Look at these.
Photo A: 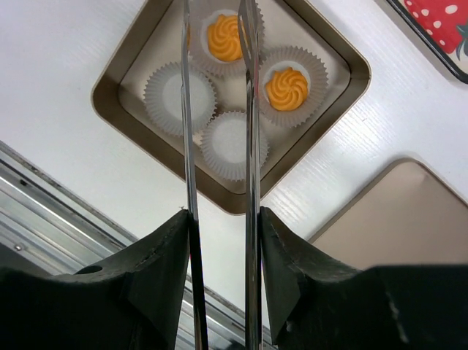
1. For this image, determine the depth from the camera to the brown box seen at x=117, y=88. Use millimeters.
Looks like 303 mm.
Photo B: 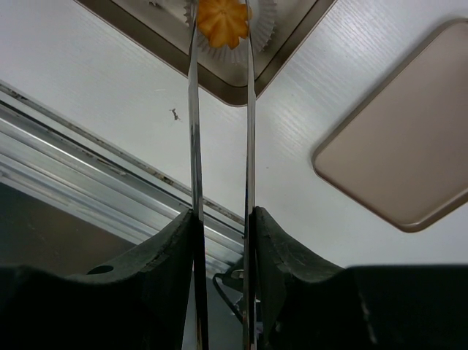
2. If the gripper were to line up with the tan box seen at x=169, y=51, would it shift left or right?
Hmm, left.
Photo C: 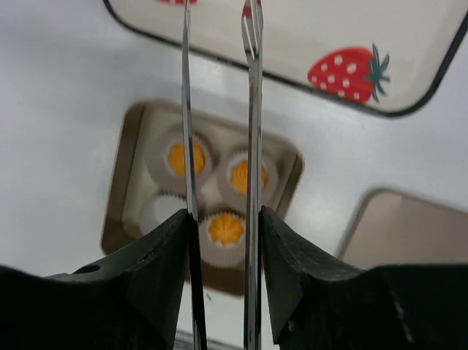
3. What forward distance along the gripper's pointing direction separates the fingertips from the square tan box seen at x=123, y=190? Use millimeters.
128 mm from the fingertips.
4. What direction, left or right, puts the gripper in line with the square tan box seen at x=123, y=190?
Left, no doubt.
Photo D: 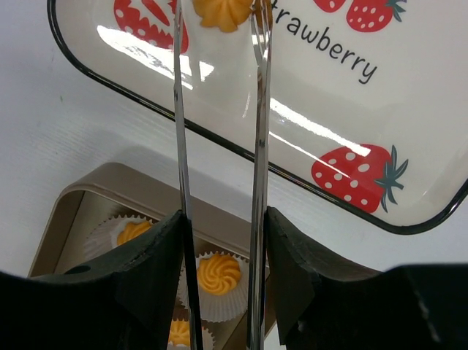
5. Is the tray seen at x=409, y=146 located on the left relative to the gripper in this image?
No.
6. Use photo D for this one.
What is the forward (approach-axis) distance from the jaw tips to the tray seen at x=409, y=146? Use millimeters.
Approx. 94 mm.
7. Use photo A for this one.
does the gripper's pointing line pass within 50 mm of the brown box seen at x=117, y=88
No.
